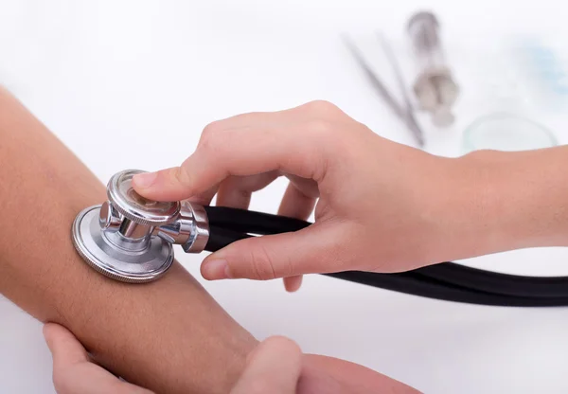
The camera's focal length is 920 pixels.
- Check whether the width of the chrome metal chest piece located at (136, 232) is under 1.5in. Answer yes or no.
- No
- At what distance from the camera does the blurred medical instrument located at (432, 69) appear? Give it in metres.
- I'd estimate 0.628m.
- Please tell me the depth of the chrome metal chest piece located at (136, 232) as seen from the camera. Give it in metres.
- I'd say 0.435m.
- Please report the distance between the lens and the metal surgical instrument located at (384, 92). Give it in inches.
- I'd estimate 25.4in.
